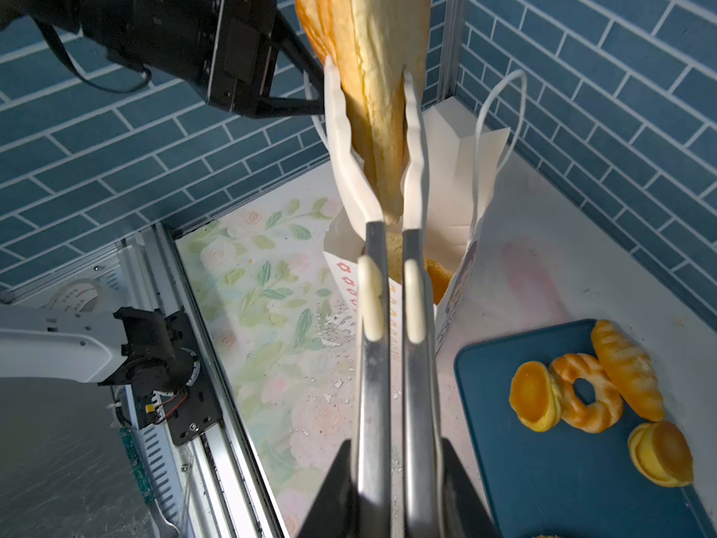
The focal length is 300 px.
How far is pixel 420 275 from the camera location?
8.4cm

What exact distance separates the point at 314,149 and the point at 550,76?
0.500 meters

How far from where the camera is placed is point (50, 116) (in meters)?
0.484

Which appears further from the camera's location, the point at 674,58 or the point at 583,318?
the point at 583,318

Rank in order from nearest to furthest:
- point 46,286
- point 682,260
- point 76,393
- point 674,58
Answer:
point 674,58
point 682,260
point 76,393
point 46,286

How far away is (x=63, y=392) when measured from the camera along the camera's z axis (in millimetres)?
537

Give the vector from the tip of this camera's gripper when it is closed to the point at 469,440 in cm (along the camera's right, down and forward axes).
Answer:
(15.4, 18.2, 32.9)

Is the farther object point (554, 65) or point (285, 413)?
point (554, 65)

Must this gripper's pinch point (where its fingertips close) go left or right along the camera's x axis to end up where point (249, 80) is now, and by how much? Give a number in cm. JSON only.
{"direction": "left", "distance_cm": 7.2}

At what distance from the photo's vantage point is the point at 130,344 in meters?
0.389

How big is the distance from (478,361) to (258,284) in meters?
0.409

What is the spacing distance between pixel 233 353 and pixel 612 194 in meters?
0.725

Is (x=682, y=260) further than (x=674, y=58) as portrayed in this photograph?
Yes

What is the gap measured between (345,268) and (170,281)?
0.472m

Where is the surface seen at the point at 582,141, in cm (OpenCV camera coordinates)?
(41.2, -21.9, 52.1)

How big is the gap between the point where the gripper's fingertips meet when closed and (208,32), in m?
0.223

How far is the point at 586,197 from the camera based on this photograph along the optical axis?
1.841ft

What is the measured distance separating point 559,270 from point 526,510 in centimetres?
36.3

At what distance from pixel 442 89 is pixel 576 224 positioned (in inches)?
17.74

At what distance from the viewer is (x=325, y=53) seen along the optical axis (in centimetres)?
13.3

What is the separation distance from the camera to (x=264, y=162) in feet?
2.303

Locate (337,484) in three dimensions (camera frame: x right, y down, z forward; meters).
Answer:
(-0.004, 0.043, 0.064)

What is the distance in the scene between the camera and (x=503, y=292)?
512 millimetres

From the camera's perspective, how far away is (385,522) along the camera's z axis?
0.061 meters

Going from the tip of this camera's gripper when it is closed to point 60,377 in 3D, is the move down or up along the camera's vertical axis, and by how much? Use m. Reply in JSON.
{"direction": "down", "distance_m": 0.052}

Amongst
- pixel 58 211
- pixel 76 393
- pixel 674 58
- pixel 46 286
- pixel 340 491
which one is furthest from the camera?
pixel 46 286

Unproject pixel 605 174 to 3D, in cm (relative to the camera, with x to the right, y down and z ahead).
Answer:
(44.8, -16.1, 50.9)
